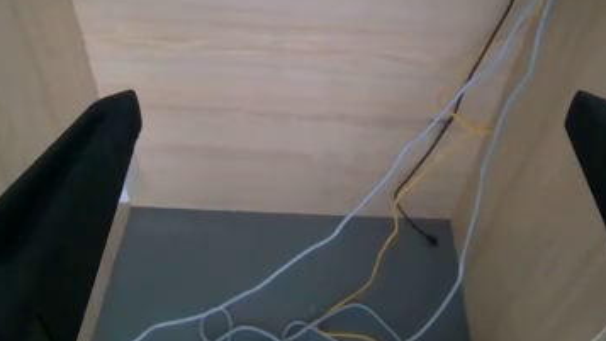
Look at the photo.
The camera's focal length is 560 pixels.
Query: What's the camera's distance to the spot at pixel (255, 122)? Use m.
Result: 1.063 m
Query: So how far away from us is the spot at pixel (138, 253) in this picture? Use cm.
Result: 120.8 cm
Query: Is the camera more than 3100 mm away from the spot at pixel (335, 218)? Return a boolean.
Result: false
